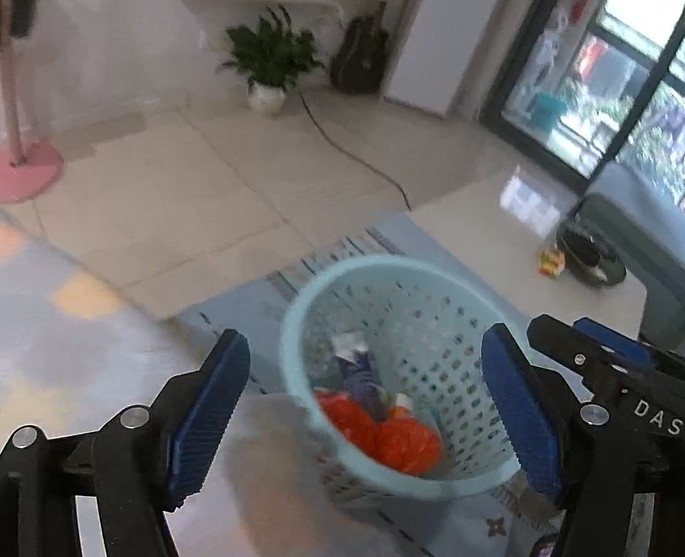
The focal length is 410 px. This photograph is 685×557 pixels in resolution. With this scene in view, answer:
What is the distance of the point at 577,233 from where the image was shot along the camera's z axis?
3.600ft

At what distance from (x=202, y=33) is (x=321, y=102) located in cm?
85.1

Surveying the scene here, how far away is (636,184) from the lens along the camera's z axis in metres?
1.72

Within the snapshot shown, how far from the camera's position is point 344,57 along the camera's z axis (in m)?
2.23

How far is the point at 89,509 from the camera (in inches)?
5.54

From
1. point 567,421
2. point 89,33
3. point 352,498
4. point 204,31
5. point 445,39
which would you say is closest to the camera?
point 567,421

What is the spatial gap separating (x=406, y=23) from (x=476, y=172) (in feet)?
3.64

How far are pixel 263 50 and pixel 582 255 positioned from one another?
1544 mm

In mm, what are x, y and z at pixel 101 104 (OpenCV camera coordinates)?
(-1074, -721, 1464)

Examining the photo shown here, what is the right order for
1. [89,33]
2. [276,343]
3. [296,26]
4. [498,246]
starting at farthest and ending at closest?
[296,26]
[89,33]
[498,246]
[276,343]

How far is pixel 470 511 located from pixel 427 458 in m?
0.22

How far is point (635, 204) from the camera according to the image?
58.65 inches

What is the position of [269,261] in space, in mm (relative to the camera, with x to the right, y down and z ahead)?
(-238, -54, 1332)

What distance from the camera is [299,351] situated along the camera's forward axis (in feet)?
1.11

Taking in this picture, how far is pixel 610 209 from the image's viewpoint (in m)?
1.45

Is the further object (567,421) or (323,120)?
(323,120)

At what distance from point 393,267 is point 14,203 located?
139.3cm

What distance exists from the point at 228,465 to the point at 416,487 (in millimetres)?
163

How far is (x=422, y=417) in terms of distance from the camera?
55.7 cm

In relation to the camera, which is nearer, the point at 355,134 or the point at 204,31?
the point at 204,31

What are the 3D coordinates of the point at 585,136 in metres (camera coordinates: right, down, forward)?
(2.264, -1.280, 3.191)

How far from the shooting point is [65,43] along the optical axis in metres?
1.14

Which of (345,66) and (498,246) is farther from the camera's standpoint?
(345,66)
